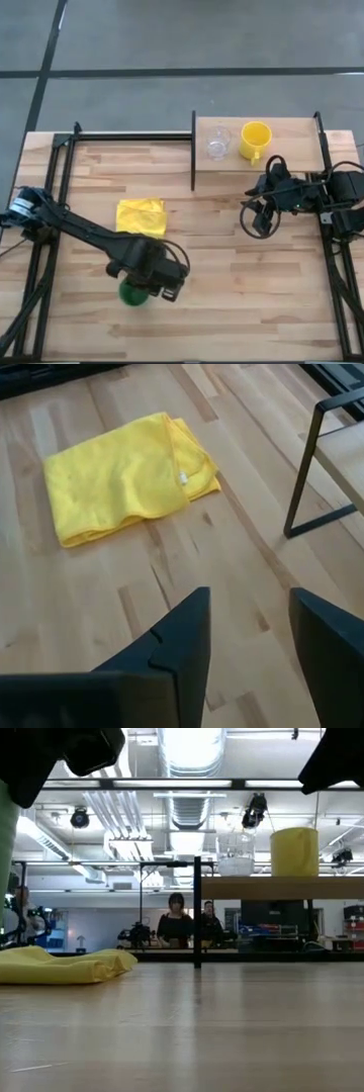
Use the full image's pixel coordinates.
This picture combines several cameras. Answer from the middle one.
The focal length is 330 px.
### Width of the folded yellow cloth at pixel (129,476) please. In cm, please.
21.3

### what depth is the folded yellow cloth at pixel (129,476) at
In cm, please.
43.0

